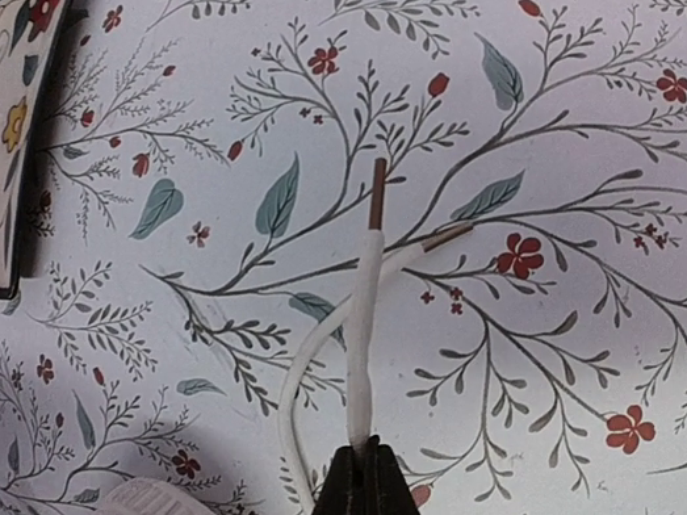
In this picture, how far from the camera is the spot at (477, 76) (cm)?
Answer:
14.9 cm
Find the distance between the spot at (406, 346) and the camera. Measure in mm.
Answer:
152 mm
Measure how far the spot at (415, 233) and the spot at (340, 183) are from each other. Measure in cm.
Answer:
3.3 cm
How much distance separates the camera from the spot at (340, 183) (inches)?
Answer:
6.4 in
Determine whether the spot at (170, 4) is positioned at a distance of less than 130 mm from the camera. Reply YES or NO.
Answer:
NO
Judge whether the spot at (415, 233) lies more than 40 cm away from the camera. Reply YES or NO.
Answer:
NO
